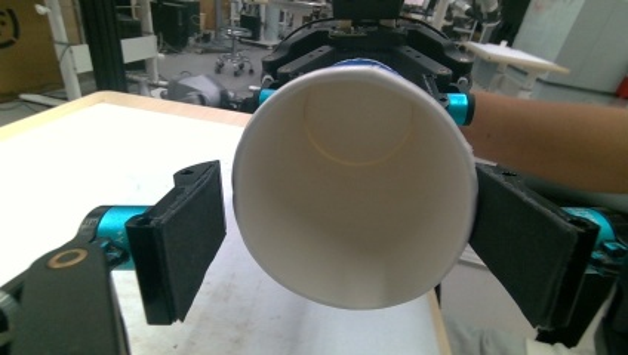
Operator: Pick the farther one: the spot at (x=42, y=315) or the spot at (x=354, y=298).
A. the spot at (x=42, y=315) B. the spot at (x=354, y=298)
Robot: B
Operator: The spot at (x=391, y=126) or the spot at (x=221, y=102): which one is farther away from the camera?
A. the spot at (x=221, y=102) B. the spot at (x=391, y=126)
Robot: A
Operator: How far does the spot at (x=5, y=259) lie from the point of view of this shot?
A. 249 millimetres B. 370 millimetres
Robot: A
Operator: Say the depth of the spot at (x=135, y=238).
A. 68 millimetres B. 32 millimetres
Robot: A
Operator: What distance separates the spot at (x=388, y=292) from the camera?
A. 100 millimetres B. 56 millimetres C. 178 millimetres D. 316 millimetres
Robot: A
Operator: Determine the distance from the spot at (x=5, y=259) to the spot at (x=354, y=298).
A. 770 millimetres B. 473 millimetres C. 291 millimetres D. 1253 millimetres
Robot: C
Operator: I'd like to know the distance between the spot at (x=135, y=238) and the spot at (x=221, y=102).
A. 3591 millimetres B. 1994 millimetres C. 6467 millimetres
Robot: B
